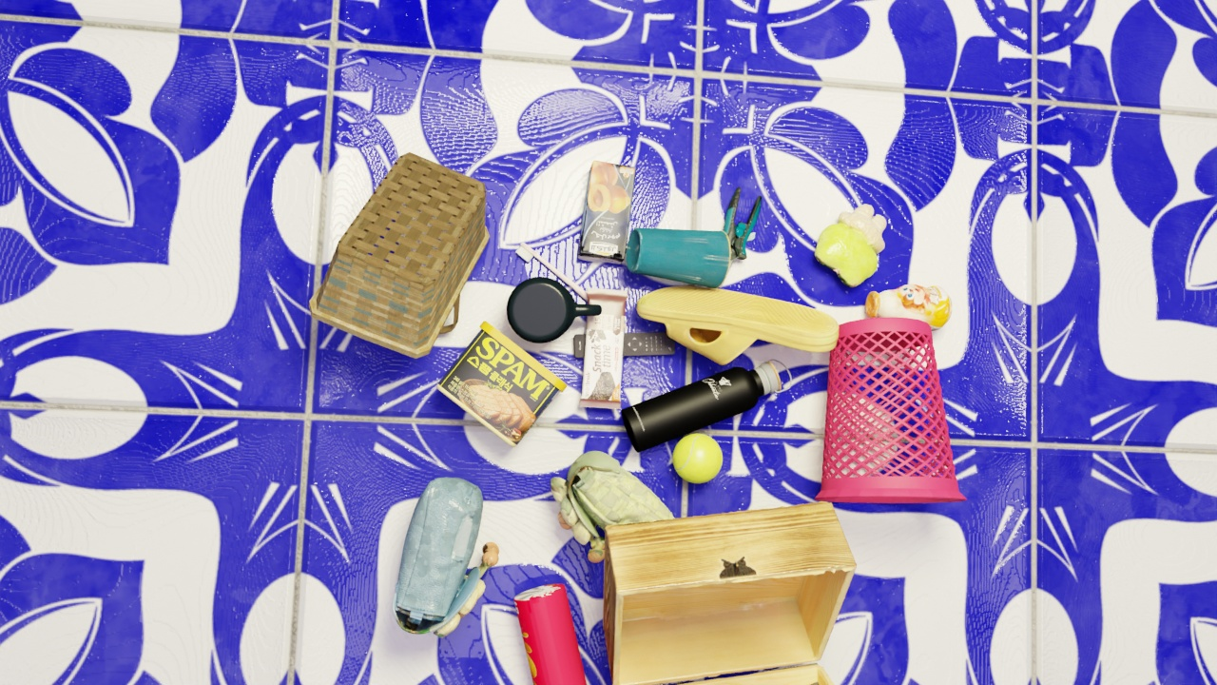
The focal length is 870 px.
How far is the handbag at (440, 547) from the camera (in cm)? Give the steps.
Edges: (465, 480), (435, 634)
Real size: about 19.5 cm
Size in the image = sqrt((465 - 435)^2 + (634 - 480)^2) = 157 px
Depth = focal length * real size / size in the image = 870 * 19.5 / 157 = 108.1 cm
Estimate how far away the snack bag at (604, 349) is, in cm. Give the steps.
Edges: (607, 290), (599, 408)
Real size: about 15.8 cm
Size in the image = sqrt((607 - 599)^2 + (408 - 290)^2) = 118 px
Depth = focal length * real size / size in the image = 870 * 15.8 / 118 = 116.5 cm
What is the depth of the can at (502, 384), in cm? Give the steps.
Edges: (460, 354), (539, 416)
Real size: about 12.9 cm
Size in the image = sqrt((539 - 460)^2 + (416 - 354)^2) = 100 px
Depth = focal length * real size / size in the image = 870 * 12.9 / 100 = 112.2 cm
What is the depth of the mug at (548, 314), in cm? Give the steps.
Edges: (506, 309), (601, 309)
Real size: about 12.3 cm
Size in the image = 601 - 506 = 95 px
Depth = focal length * real size / size in the image = 870 * 12.3 / 95 = 112.6 cm
